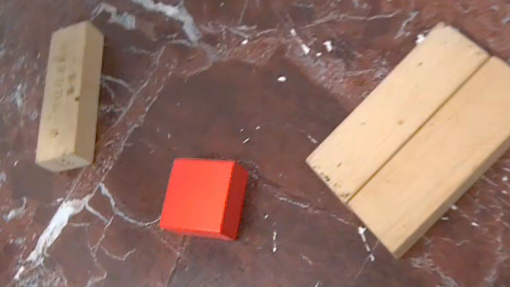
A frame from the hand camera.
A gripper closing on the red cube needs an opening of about 3.4 cm.
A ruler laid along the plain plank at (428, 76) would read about 7.5 cm.
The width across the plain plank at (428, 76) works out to 2.3 cm.
